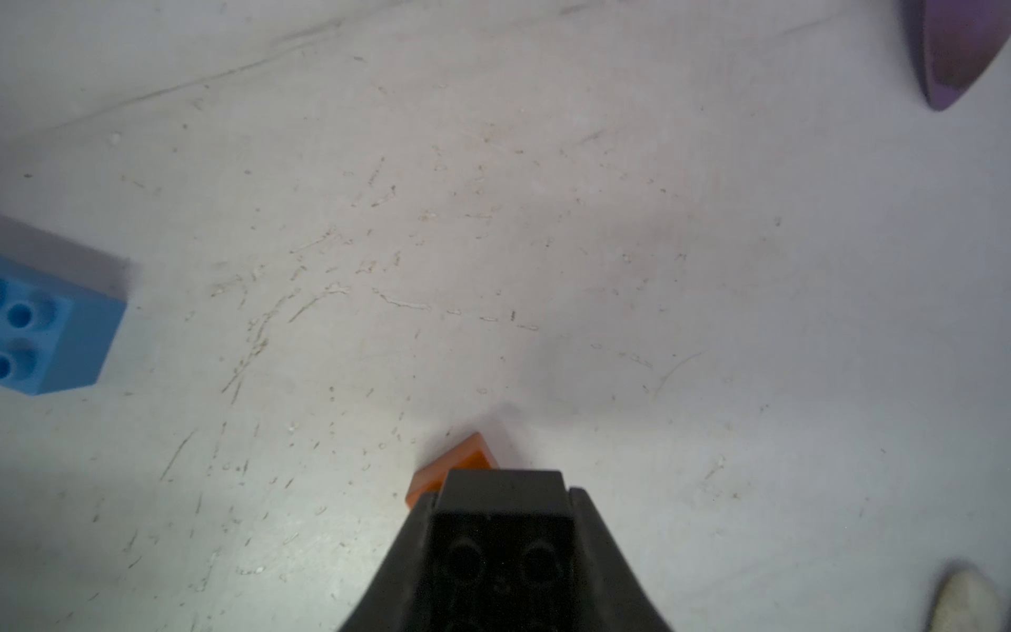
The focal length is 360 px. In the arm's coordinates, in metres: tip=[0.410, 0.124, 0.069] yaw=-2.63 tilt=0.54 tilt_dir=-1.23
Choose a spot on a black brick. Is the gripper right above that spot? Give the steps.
Black brick: at (504, 541)
Where the gripper would land: (501, 511)
Error right in the picture ≈ 0.000 m
Error up in the picture ≈ 0.001 m
Picture right, in the arm's axes = (cos(yaw), sin(yaw)) = (cos(-2.63), sin(-2.63)) = (-0.872, -0.490)
Picture up, in the arm's axes = (-sin(yaw), cos(yaw)) = (0.490, -0.872)
Move = error right × picture right + error up × picture up = 0.000 × (-0.872, -0.490) + 0.001 × (0.490, -0.872) = (0.000, -0.001) m
Goal = tip + move = (0.410, 0.124) + (0.000, -0.001) = (0.410, 0.123) m
Distance to move = √(0.000² + (-0.001)²) = 0.001 m
Lined up (within 0.02 m)? 0.001 < 0.02, so yes
